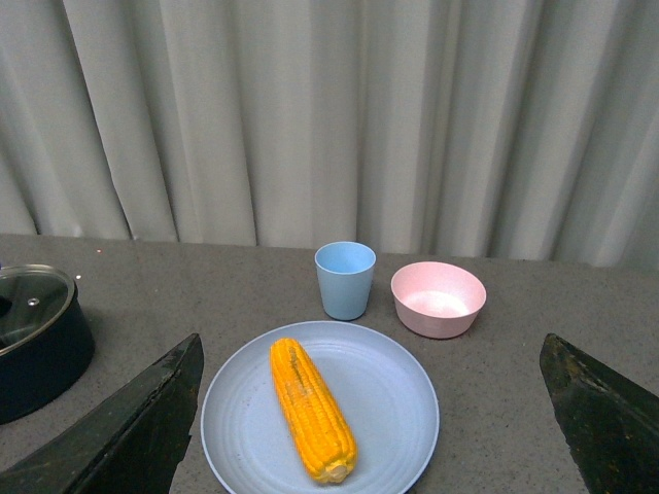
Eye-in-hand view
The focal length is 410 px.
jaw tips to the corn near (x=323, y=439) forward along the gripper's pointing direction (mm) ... 136
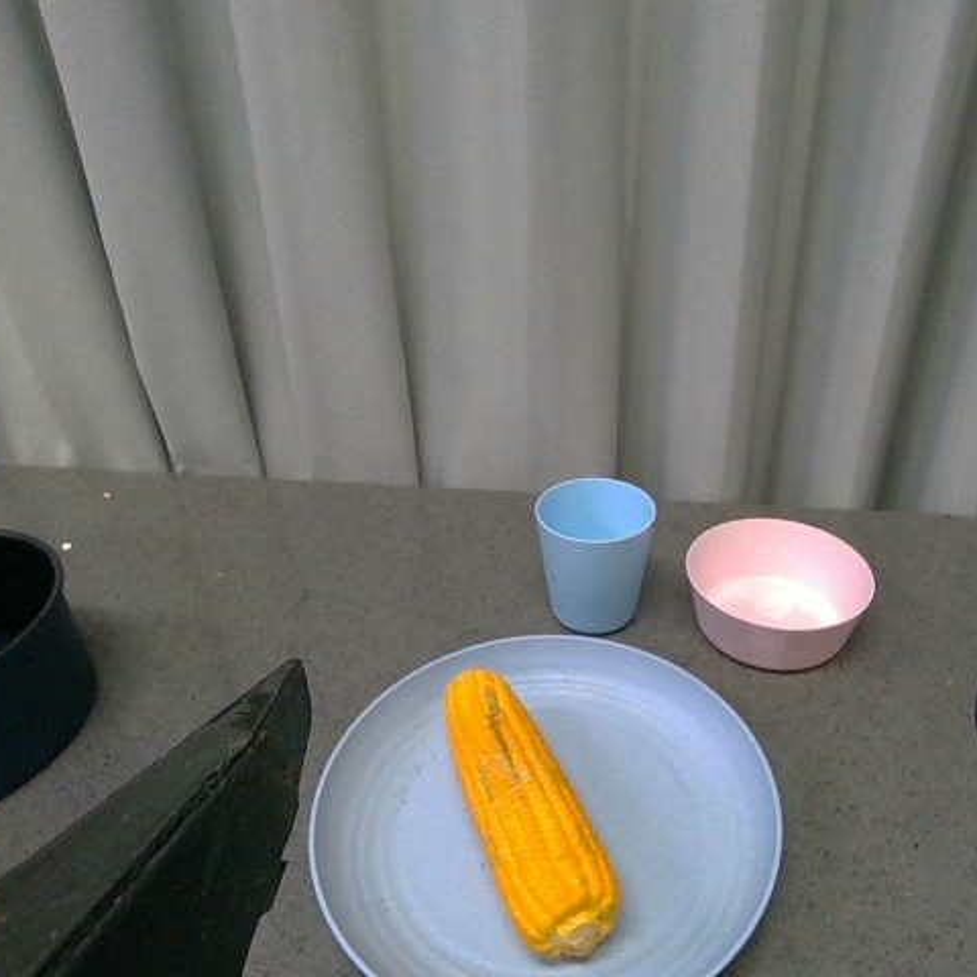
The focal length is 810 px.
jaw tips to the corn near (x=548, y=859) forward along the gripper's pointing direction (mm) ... 140
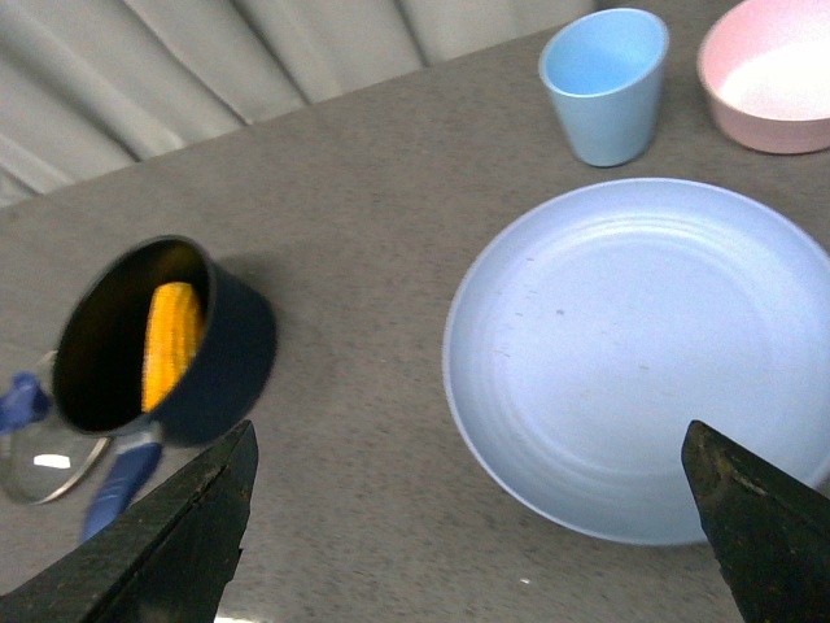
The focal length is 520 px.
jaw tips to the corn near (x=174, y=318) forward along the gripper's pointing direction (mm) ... 317
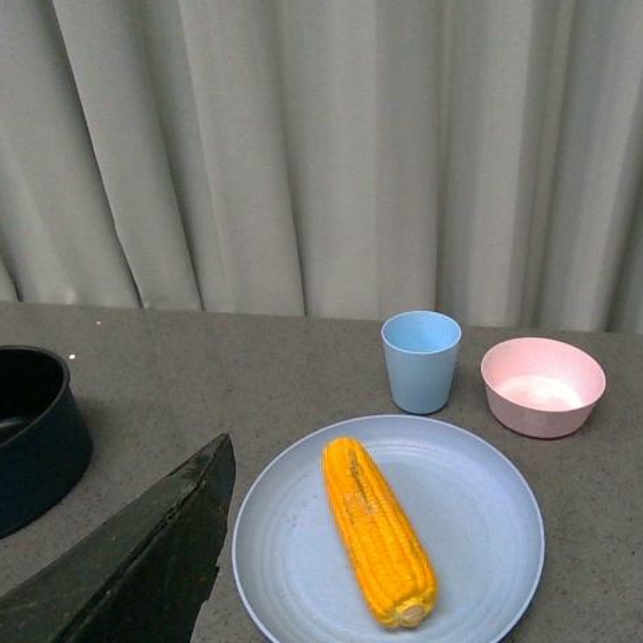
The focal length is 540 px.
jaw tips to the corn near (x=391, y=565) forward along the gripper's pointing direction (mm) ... 139
